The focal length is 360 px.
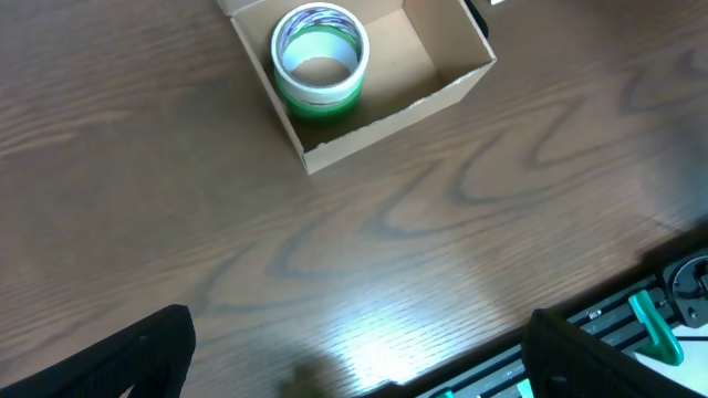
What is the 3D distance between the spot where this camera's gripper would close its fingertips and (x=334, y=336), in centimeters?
29.9

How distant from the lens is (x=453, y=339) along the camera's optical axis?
0.38 metres

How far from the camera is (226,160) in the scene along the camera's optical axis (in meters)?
0.39

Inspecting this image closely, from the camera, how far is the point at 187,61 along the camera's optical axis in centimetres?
39.5

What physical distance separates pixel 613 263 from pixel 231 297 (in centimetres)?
42.1

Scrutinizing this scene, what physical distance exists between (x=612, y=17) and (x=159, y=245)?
1.934 ft

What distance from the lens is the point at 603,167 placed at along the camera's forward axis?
413mm

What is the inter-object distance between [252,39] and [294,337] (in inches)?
11.85

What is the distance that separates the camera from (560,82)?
16.62 inches

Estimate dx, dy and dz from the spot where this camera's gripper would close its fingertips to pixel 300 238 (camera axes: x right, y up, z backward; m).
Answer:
(-0.059, -0.007, -0.287)

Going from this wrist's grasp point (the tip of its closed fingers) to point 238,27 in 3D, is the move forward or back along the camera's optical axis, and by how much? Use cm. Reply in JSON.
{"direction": "forward", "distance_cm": 20.2}

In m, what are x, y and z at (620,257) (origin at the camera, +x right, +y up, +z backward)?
(0.298, -0.065, -0.402)

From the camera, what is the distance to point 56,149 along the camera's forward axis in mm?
376

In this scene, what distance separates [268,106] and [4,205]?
28.7 centimetres

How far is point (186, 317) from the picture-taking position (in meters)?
0.10

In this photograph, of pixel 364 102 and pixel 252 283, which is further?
pixel 364 102

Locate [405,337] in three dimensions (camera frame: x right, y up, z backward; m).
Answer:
(0.051, -0.145, -0.377)

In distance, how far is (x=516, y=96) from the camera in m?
0.42

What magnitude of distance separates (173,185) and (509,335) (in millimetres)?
394

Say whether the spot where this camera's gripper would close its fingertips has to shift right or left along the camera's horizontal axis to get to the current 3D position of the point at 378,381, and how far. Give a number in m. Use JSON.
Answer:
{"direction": "right", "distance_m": 0.024}

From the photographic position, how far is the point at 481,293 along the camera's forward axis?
1.271 ft

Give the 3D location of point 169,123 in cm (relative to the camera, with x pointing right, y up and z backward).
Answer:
(-20.2, 8.3, -38.7)

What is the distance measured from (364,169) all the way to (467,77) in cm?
14.0

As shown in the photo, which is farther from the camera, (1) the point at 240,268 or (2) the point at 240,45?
(2) the point at 240,45
